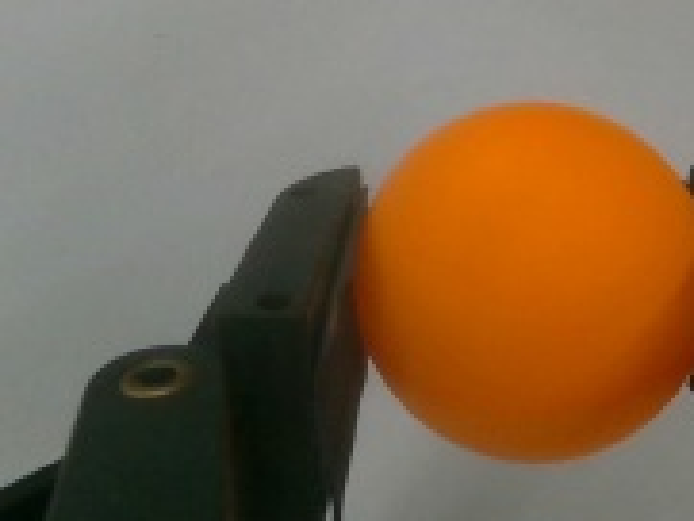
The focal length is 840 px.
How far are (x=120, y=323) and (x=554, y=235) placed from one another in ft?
0.423

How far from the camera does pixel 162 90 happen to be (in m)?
0.207

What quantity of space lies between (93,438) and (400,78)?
0.162 metres

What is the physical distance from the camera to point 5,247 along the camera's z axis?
0.607ft

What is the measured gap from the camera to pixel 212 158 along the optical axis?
0.198m

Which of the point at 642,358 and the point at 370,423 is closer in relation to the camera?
the point at 642,358

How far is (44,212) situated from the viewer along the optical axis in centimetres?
18.9

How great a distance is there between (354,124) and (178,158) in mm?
43

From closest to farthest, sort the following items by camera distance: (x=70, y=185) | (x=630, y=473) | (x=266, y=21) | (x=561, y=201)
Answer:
(x=561, y=201)
(x=630, y=473)
(x=70, y=185)
(x=266, y=21)

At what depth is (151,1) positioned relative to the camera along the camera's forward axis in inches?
8.67

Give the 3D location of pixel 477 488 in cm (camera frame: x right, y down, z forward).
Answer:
(2.6, 4.4, 16.5)

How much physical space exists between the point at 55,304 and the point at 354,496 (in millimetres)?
72

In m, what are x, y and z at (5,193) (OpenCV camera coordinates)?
(-0.074, -0.015, 0.191)

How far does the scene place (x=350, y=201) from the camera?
95 millimetres

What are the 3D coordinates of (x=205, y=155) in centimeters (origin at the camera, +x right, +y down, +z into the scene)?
(-3.3, -2.5, 19.9)

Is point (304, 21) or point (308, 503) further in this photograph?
point (304, 21)

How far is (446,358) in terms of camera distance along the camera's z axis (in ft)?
0.251

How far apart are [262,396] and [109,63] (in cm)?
15.7

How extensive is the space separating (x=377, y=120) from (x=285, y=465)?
0.140 metres

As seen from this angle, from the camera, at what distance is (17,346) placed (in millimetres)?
175

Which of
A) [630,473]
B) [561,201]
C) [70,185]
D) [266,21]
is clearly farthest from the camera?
[266,21]

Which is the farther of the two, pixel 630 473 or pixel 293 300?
pixel 630 473

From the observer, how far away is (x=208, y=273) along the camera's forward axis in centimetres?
18.4
